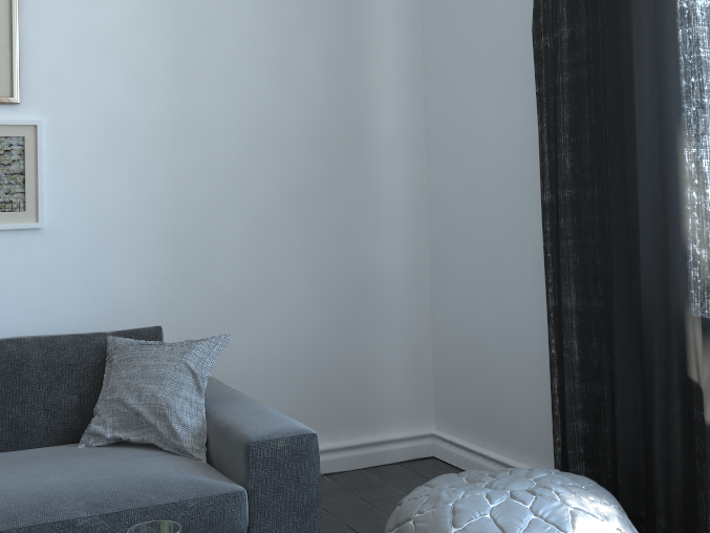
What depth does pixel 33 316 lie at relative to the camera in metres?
3.44

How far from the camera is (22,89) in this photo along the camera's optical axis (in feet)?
11.1

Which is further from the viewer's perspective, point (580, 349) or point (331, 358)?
point (331, 358)

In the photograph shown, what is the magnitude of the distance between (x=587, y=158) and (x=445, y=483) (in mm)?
1109

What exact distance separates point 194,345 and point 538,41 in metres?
1.56

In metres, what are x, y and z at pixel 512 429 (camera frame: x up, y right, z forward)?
(-0.63, 0.61, 3.69)

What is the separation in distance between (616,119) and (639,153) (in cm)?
16

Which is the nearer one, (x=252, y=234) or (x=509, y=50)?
(x=509, y=50)

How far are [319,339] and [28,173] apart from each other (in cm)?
137

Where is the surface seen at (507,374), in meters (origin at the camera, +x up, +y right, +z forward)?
(-0.42, 0.59, 3.70)

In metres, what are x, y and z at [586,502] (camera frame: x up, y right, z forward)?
(-0.60, 0.60, 2.49)

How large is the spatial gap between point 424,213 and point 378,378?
752 mm

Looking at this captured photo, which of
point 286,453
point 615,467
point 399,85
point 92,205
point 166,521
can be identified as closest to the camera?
point 166,521

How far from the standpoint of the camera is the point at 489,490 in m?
2.50

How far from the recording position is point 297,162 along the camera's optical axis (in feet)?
12.7

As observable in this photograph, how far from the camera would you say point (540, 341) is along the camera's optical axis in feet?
11.4

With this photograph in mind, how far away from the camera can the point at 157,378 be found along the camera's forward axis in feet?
9.73

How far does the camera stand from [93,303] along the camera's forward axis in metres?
3.54

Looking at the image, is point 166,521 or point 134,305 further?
point 134,305

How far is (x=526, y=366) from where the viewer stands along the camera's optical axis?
3.58 meters

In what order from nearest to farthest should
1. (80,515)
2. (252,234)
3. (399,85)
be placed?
1. (80,515)
2. (252,234)
3. (399,85)

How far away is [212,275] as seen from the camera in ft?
12.3

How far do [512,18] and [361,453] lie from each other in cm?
192
